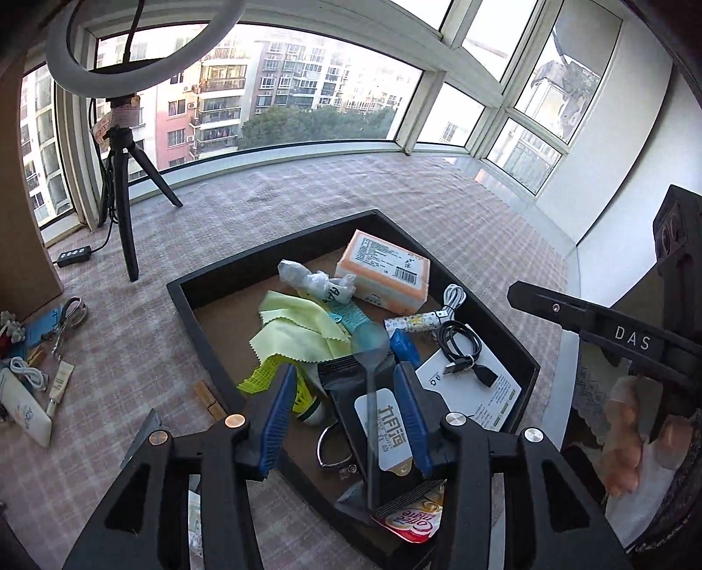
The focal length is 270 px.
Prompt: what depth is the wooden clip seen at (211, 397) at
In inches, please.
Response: 8.3 inches

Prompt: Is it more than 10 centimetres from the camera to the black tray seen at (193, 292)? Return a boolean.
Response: true

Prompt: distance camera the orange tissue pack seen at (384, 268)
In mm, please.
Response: 320 millimetres

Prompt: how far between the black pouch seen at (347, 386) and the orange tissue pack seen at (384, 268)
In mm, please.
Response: 155 millimetres

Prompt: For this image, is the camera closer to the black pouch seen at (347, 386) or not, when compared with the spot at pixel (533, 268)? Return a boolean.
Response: true

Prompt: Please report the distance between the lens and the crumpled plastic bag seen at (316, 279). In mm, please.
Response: 294 millimetres

